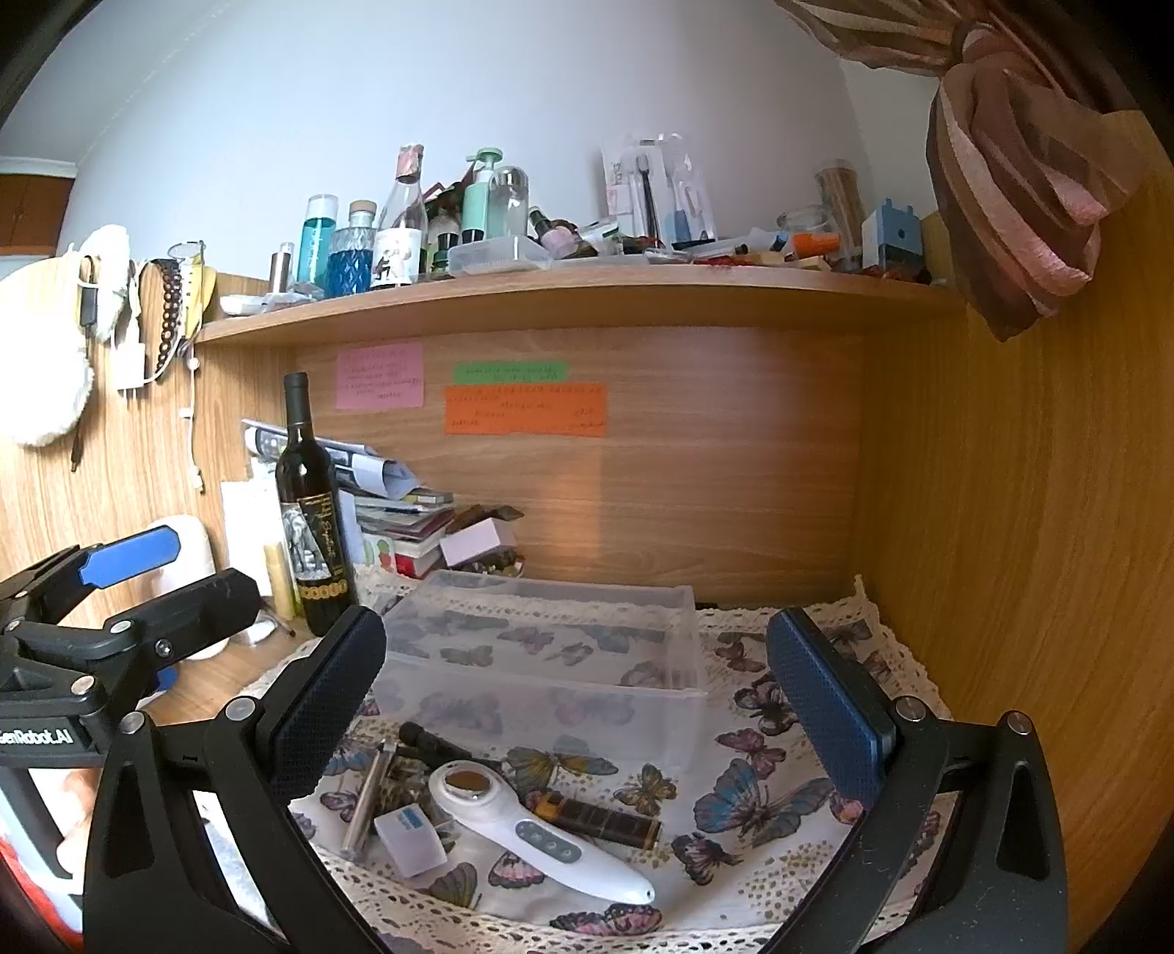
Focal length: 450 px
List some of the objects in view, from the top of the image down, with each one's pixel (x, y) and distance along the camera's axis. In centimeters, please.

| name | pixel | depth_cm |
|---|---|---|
| blue liquid bottle | [319, 224] | 42.0 |
| clear plastic box | [511, 253] | 27.4 |
| blue liquid bottle | [351, 257] | 35.2 |
| silver tube | [281, 260] | 37.2 |
| orange sticky note | [569, 409] | 52.7 |
| dark wine bottle | [306, 484] | 40.3 |
| small white box | [489, 535] | 50.3 |
| clear plastic box | [493, 665] | 39.7 |
| white handheld beauty device | [478, 798] | 21.3 |
| black and amber tube | [576, 817] | 22.1 |
| silver tube | [354, 841] | 18.7 |
| small white box | [414, 845] | 17.3 |

